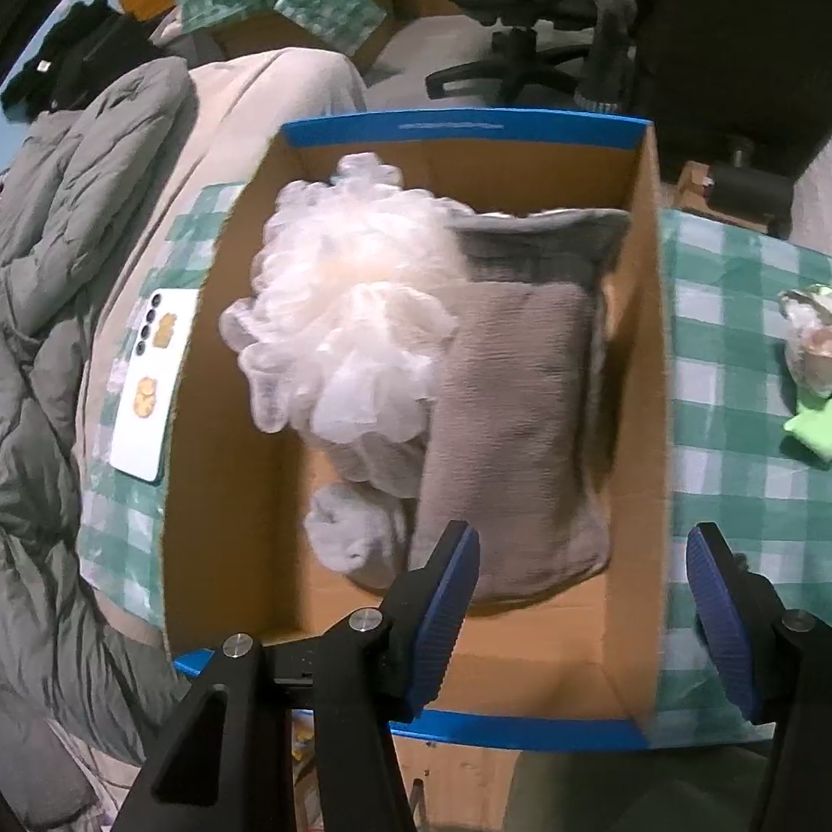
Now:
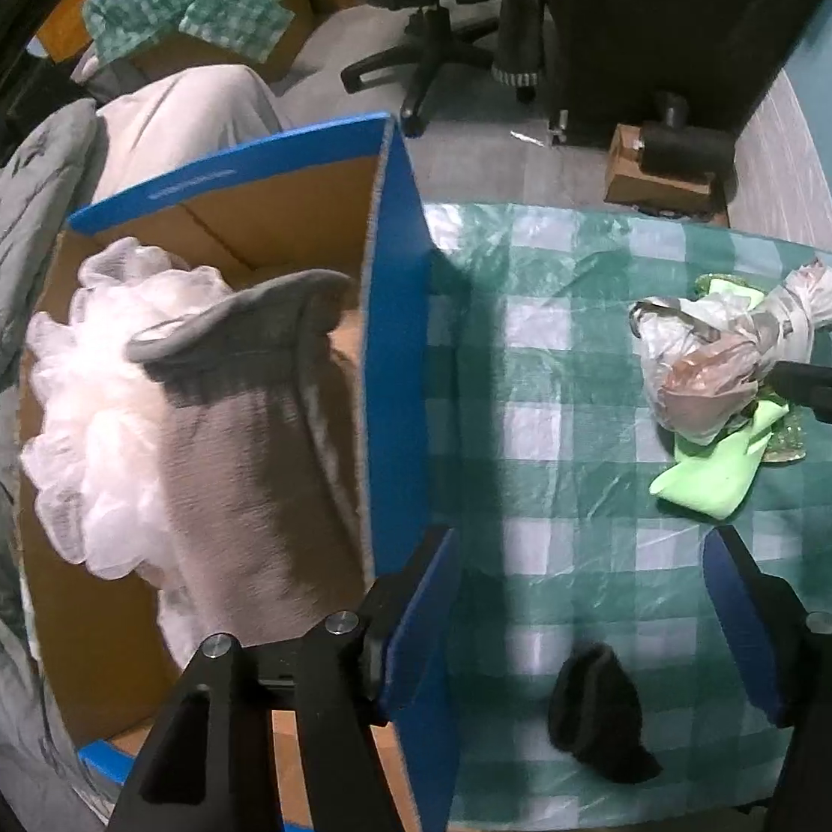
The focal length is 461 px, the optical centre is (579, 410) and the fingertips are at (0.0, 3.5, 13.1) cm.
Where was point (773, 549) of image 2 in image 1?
out of view
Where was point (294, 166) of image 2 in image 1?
[559, 139]
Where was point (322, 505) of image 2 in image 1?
[579, 390]
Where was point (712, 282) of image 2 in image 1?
[821, 288]
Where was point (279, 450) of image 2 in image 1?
[580, 334]
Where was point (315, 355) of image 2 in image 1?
[602, 278]
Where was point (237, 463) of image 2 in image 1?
[558, 332]
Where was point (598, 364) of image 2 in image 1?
[741, 338]
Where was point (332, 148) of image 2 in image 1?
[592, 134]
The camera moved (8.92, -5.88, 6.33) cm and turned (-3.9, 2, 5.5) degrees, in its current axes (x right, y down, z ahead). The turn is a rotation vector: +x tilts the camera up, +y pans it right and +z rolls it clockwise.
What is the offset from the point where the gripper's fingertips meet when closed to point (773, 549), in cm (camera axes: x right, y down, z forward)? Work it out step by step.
In image 1: out of view, so can't triangulate
Estimated depth ≈ 24.7 cm
Right of the camera ≈ 11.5 cm
Down from the camera ≈ 8.2 cm
Offset = (right, down, depth) - fingertips = (11.5, 8.2, 24.7) - (0.0, 3.5, 13.1) = (11.5, 4.7, 11.6) cm
Between the fingers? no
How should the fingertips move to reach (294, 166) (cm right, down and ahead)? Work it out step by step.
In image 1: (559, 139)
Lens distortion: too large to triangulate
Estimated depth ≈ 15.4 cm
Right of the camera ≈ -12.7 cm
Down from the camera ≈ -10.8 cm
Offset = (right, down, depth) - fingertips = (-12.7, -10.8, 15.4) - (0.0, 3.5, 13.1) = (-12.7, -14.3, 2.3) cm
Between the fingers? no
